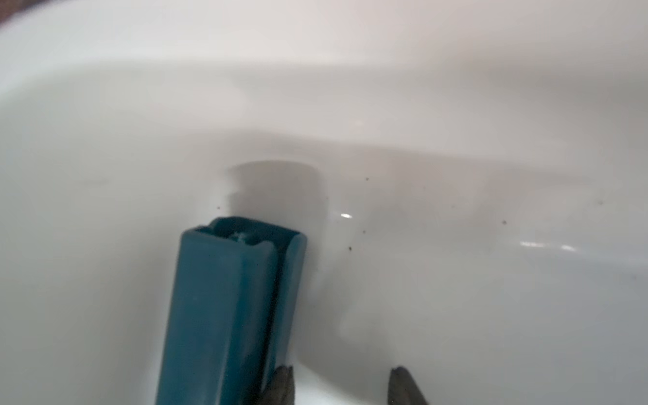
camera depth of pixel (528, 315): 85 millimeters
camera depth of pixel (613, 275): 79 millimeters
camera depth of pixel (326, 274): 102 millimeters
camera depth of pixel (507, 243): 86 millimeters
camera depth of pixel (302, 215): 104 millimeters
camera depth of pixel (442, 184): 90 millimeters
